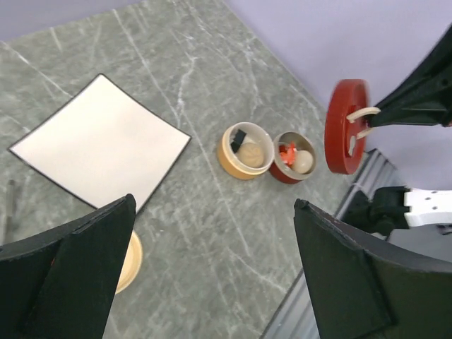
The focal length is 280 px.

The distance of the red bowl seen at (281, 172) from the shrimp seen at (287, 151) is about 2.1 in.
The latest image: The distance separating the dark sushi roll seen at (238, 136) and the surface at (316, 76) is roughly 16.5 in.
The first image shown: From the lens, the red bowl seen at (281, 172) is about 23.5 in away.
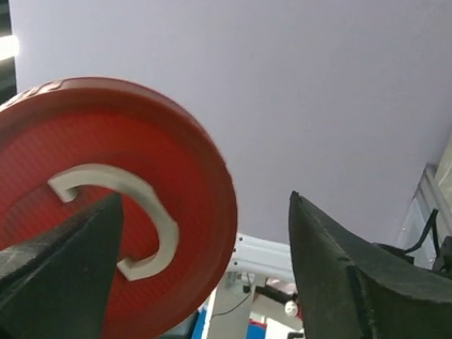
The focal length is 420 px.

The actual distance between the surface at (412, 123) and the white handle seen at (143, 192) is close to 27.4 in.
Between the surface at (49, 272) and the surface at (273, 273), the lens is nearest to the surface at (49, 272).
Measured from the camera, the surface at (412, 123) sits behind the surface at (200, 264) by 22.3 in.
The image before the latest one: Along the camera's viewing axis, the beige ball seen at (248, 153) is 22.4 in out.
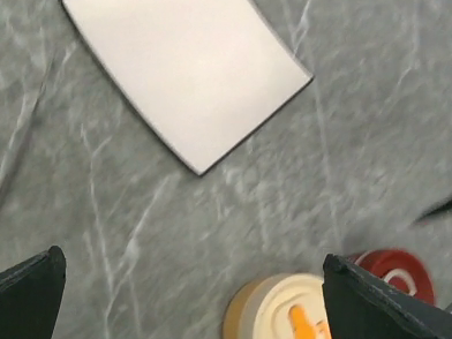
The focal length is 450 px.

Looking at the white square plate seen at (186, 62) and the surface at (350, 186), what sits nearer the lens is the white square plate seen at (186, 62).
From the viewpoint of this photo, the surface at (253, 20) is 21.4 in away.
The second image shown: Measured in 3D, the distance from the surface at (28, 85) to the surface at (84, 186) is 34.4 in.
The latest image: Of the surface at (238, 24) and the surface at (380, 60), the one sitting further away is the surface at (380, 60).
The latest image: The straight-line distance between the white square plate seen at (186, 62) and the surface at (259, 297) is 9.9 in.
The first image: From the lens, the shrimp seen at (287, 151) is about 24.3 in away.
